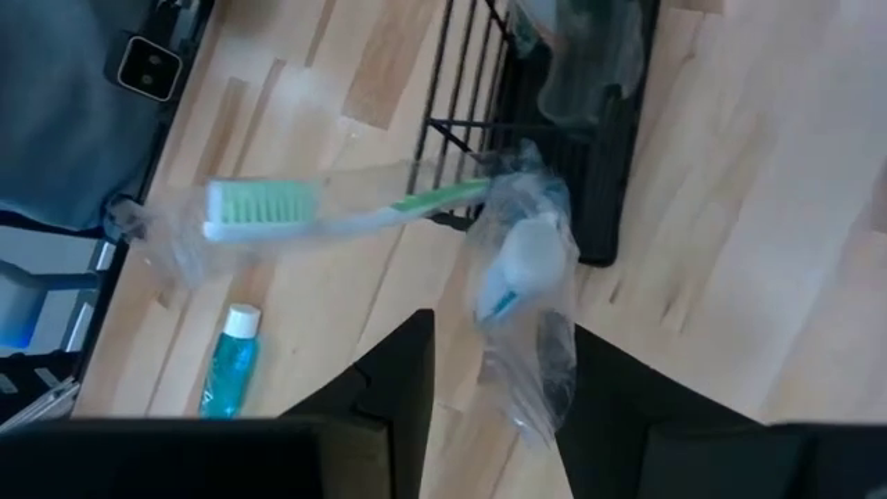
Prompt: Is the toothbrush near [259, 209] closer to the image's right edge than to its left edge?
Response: no

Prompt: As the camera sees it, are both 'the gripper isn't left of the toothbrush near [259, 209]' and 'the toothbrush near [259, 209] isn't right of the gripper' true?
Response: yes

